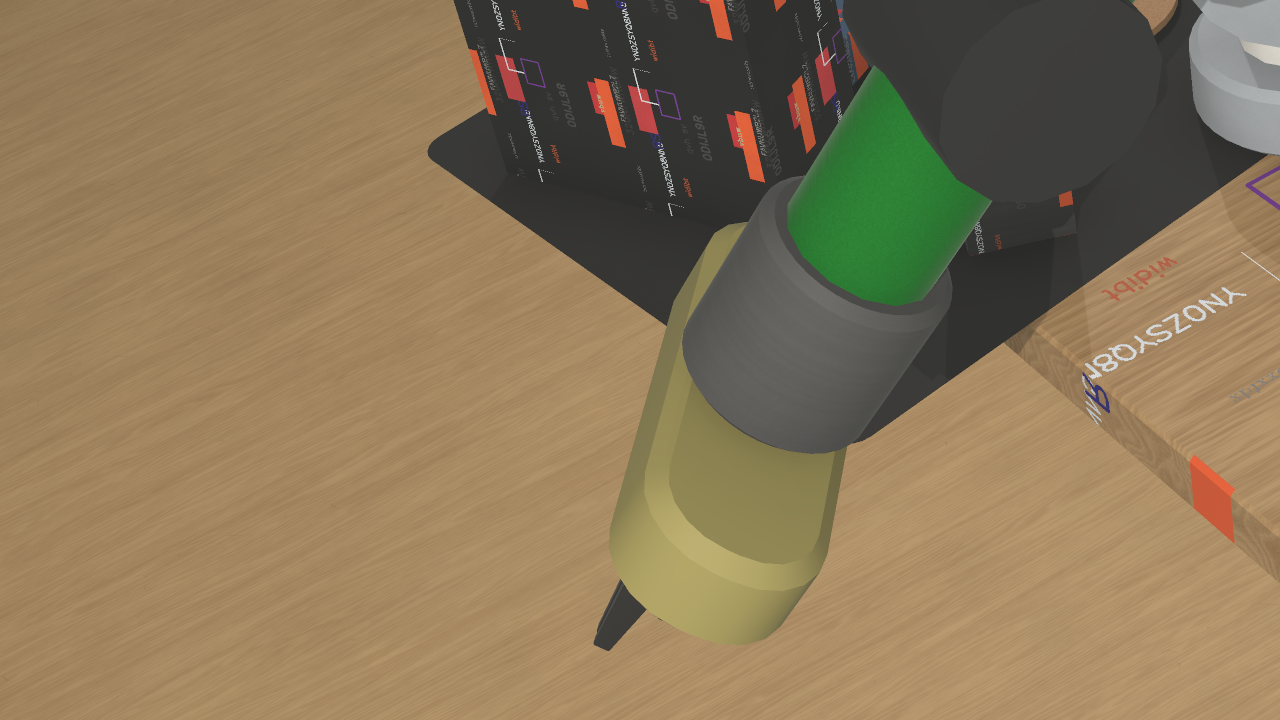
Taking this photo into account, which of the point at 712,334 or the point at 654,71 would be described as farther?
the point at 654,71

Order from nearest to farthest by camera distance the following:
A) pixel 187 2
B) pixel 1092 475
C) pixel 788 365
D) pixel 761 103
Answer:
pixel 788 365
pixel 761 103
pixel 1092 475
pixel 187 2

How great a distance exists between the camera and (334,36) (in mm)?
2699

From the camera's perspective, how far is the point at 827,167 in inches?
24.38

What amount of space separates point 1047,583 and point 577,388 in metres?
0.477

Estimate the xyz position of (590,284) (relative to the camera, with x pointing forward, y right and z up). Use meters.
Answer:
(2.293, -0.044, 0.068)

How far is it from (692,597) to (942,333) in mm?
450

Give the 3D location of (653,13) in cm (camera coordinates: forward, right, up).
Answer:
(107.4, 0.6, 14.6)

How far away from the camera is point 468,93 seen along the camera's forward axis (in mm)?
2565

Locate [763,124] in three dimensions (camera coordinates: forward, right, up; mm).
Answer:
(1079, 52, 100)

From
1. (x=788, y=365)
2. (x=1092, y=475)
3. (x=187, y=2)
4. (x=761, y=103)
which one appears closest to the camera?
(x=788, y=365)

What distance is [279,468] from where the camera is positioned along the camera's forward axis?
219.6 centimetres

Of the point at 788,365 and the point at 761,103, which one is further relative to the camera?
the point at 761,103

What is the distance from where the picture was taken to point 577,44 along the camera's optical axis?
1117mm

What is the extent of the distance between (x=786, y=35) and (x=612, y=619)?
40.8 cm

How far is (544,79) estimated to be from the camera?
1.147 metres

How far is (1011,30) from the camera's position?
0.560m

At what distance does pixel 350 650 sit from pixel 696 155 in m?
0.982

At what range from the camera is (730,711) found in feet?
6.174

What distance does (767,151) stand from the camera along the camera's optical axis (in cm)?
109.0

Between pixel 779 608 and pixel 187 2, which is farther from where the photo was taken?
pixel 187 2

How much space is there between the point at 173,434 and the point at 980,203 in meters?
1.725

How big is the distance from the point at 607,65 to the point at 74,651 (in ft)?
3.691
